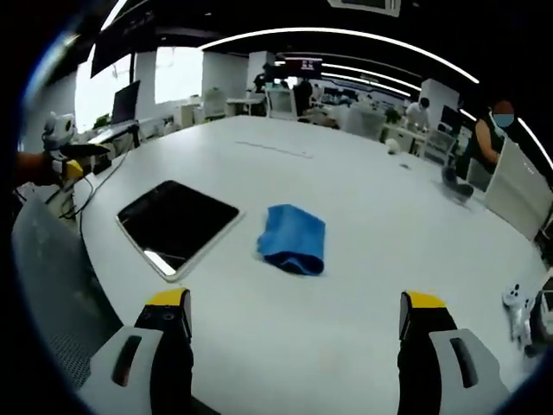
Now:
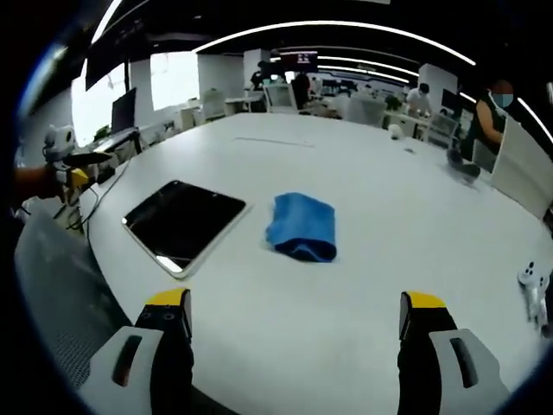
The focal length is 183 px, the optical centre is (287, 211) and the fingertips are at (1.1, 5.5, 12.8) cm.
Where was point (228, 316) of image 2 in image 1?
[220, 320]
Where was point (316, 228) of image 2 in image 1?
[306, 242]
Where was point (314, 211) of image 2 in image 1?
[306, 225]
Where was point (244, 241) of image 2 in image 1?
[235, 249]
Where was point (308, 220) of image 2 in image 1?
[300, 233]
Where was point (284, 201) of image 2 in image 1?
[277, 213]
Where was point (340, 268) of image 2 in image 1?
[329, 281]
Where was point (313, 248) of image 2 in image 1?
[301, 262]
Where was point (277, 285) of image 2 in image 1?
[267, 295]
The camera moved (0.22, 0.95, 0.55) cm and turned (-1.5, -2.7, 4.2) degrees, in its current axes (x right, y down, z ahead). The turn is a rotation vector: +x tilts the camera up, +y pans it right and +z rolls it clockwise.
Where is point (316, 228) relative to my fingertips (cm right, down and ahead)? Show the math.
In image 1: (306, 242)
Lens distortion: small
Without the rotation = (306, 242) rotated by (1.5, 2.7, -4.2) degrees = (317, 235)
Disparity in y = 235 − 228 = 7 px, too small to triangulate
Estimated depth ≈ 21.8 cm
Right of the camera = (x − centre x) × depth ÷ focal length = (316 − 287) × 21.8 ÷ 183 = 3.5 cm
Down from the camera = (y − centre y) × depth ÷ focal length = (228 − 211) × 21.8 ÷ 183 = 2.0 cm
Offset = (right, down, depth) − fingertips = (3.5, 2.0, 21.8) − (1.1, 5.5, 12.8) = (2.4, -3.5, 9.0) cm
Between the fingers? no
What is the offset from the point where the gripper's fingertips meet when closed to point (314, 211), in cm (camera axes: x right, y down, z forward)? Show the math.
In image 1: (306, 225)
Lens distortion: small
Without the rotation = (306, 225) rotated by (1.5, 2.7, -4.2) degrees = (316, 219)
Disparity in y = 219 − 211 = 8 px, too small to triangulate
Estimated depth ≈ 24.4 cm
Right of the camera = (x − centre x) × depth ÷ focal length = (314 − 287) × 24.4 ÷ 183 = 3.6 cm
Down from the camera = (y − centre y) × depth ÷ focal length = (211 − 211) × 24.4 ÷ 183 = 0.0 cm
Offset = (right, down, depth) − fingertips = (3.6, 0.0, 24.4) − (1.1, 5.5, 12.8) = (2.5, -5.5, 11.6) cm
Between the fingers? no
